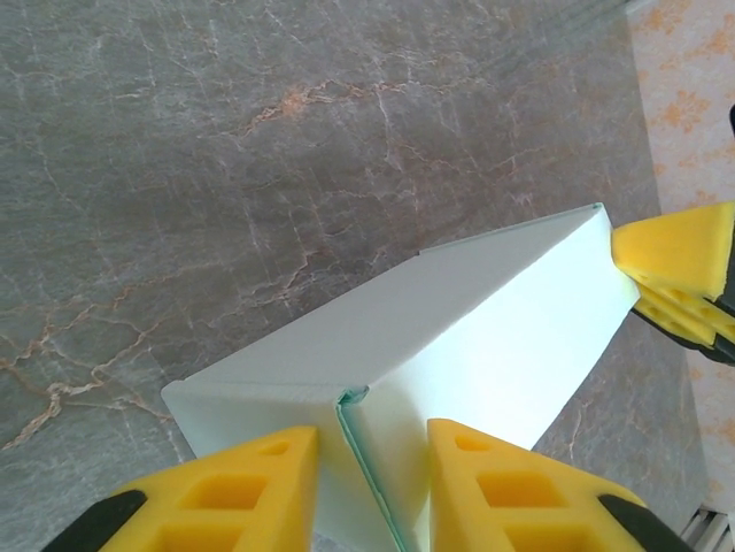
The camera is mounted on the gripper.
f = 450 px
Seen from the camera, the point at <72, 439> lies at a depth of 14 cm.
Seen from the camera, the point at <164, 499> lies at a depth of 6 cm.
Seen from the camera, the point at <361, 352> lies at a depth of 11 cm.
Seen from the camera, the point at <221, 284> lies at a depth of 18 cm.
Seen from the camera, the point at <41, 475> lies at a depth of 13 cm.
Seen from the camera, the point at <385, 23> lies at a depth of 27 cm.
